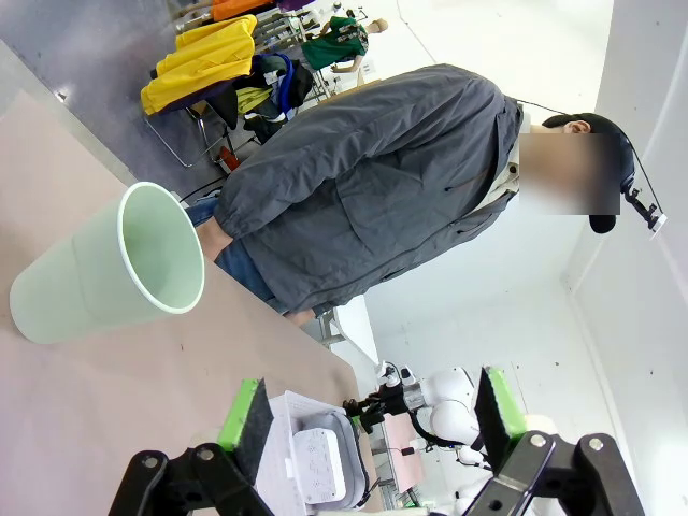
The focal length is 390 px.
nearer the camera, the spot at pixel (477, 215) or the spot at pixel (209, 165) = The spot at pixel (477, 215).
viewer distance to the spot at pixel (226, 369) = 0.5m.
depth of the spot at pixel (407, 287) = 3.6m.
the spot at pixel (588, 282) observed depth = 2.9m.
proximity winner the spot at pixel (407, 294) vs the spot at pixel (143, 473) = The spot at pixel (143, 473).
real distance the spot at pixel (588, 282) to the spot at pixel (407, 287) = 1.6m.
